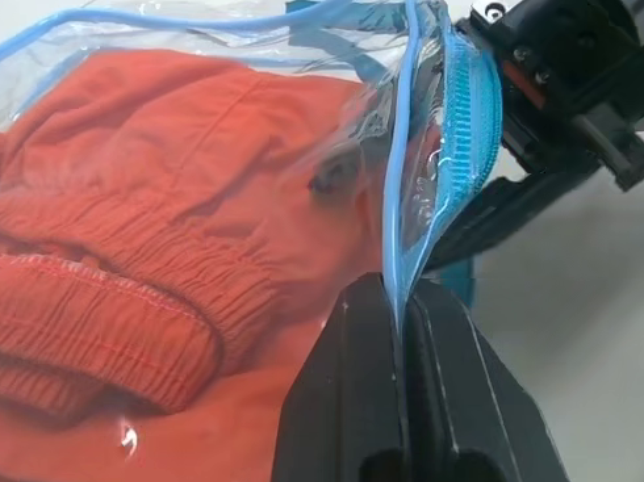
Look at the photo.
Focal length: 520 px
In this image, the depth of the spot at (54, 476) is roughly 13.7 centimetres.
In this image, the depth of the spot at (188, 116) is roughly 21.3 centimetres.
In this image, the depth of the spot at (203, 318) is roughly 14.7 centimetres.
In this image, the depth of the spot at (422, 283) is roughly 8.5 centimetres.
In this image, the depth of the spot at (137, 72) is roughly 23.1 centimetres.
In this image, the depth of the spot at (323, 339) is roughly 7.2 centimetres.
The spot at (176, 306) lies at roughly 14.7 centimetres from the camera.
